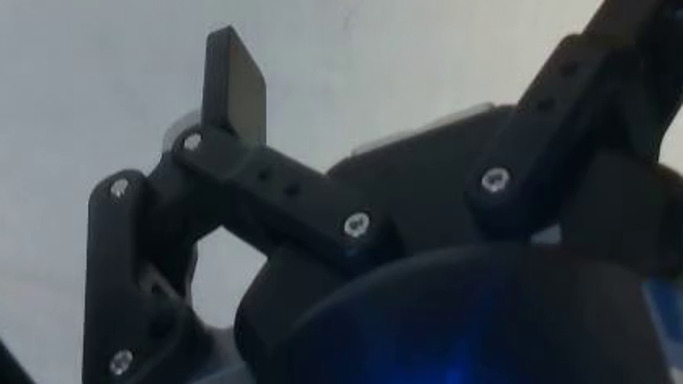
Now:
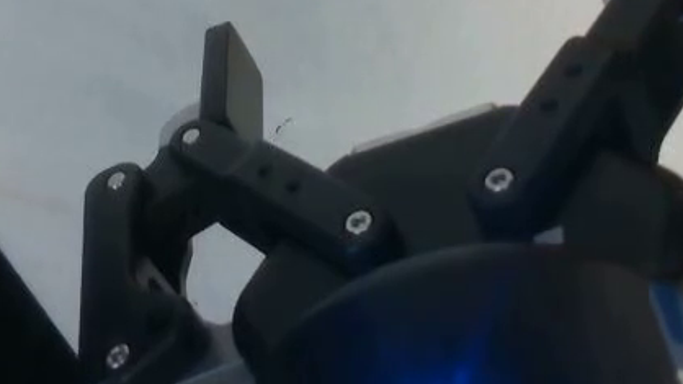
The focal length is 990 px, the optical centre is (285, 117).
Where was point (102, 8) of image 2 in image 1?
[106, 129]
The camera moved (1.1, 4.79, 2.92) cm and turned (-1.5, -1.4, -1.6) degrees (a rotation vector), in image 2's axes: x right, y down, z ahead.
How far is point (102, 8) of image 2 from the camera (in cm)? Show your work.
Same point in image 1: (106, 129)
Lens distortion: small
Without the rotation = (106, 129) rotated by (1.5, 1.4, 1.6) degrees = (131, 98)
Disparity in y = 98 - 8 = 90 px
Pixels from centre = 98 - 117 = -19 px
Depth = (focal length * move down - pixels from centre * move ahead) / disparity = (990 * 4.79 - (-19) * 2.92) / 90 = (4742.1 - (-55.48)) / 90 = 4797.58 / 90 = 53.3 cm
